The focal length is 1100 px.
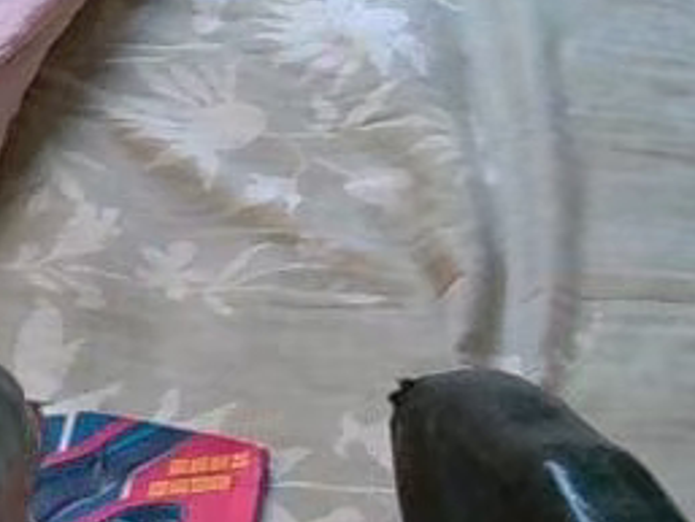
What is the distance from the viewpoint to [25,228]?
44.9 cm

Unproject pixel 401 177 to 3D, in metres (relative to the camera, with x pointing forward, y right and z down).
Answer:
(0.498, 0.022, -0.037)

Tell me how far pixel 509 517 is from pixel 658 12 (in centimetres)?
57.5

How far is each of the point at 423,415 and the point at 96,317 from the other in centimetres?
34.0

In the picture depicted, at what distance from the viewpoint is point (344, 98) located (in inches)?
20.92

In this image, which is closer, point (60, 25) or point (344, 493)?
point (344, 493)

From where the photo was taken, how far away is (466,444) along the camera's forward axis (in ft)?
0.29

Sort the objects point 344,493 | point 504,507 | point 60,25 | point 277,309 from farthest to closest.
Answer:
point 60,25 > point 277,309 > point 344,493 > point 504,507

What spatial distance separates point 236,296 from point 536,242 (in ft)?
0.44

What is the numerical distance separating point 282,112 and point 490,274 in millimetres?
130

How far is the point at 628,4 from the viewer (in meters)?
0.61

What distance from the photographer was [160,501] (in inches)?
14.35

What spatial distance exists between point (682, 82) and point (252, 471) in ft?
1.06

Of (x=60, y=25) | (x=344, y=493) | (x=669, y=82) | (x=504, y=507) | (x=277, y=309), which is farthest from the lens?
(x=669, y=82)

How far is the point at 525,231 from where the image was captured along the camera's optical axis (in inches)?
19.09

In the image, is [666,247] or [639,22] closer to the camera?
[666,247]

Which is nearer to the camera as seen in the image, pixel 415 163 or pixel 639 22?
pixel 415 163

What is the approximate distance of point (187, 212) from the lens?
46.8cm

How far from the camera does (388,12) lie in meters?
0.58

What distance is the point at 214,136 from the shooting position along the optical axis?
0.50 metres

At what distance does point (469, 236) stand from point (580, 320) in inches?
2.32

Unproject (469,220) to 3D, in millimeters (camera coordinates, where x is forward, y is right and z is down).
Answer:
(485, 51, -17)

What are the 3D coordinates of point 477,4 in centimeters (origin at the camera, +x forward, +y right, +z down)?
(59.6, 6.5, -13.4)
